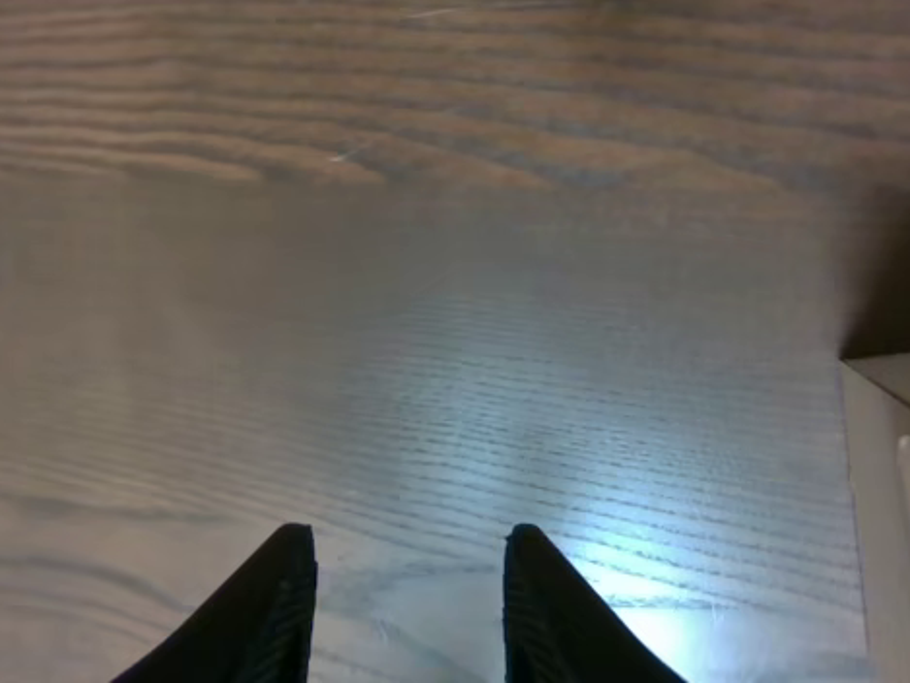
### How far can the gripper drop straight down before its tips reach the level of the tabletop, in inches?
~7.7 in

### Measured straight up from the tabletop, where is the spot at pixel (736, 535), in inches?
~0.0 in

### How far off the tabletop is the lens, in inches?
~10.9 in

